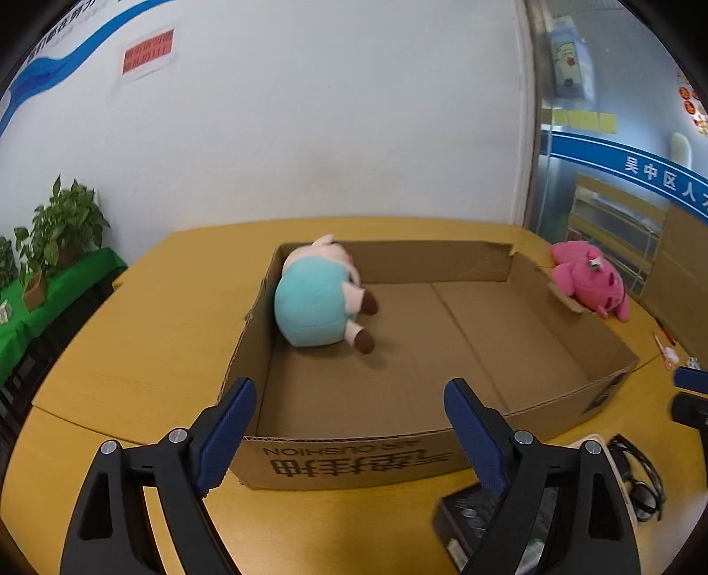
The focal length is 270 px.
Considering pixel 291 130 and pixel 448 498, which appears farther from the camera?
pixel 291 130

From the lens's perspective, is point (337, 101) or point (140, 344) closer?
point (140, 344)

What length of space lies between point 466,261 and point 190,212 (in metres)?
0.880

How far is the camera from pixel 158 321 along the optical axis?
37.2cm

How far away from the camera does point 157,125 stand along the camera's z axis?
596 millimetres

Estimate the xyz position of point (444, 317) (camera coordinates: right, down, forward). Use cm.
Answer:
(14.0, 1.9, 38.6)

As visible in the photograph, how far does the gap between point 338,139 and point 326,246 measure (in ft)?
1.909

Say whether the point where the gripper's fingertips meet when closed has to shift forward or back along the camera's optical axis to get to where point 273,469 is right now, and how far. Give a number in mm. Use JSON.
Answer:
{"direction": "forward", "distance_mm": 26}

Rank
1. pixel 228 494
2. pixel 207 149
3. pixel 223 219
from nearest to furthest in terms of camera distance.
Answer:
pixel 228 494 < pixel 207 149 < pixel 223 219

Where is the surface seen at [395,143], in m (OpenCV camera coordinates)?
(0.148, -0.528, 0.769)

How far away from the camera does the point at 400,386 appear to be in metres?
0.279

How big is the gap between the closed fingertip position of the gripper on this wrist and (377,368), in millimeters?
177

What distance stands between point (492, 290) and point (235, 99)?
2.943 ft

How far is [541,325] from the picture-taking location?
0.369 metres

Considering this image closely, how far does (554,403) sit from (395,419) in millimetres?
147

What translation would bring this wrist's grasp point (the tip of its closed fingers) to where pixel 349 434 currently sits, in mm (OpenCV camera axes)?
(-1, 84, 98)

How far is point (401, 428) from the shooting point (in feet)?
0.764

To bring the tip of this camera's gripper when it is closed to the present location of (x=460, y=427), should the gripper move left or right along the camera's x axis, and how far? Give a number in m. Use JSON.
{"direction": "right", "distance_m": 0.042}

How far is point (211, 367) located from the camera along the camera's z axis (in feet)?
0.989

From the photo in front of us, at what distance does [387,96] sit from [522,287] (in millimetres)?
708

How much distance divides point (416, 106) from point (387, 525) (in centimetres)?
100.4

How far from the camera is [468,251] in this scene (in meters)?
0.458

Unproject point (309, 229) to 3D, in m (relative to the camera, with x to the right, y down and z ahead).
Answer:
(-0.119, -0.219, 0.764)

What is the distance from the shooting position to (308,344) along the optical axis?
0.304 metres

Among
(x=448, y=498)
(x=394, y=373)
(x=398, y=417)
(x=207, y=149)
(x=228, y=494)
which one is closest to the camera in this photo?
(x=448, y=498)

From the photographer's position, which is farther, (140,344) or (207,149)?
(207,149)

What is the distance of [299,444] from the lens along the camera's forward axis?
0.138 metres
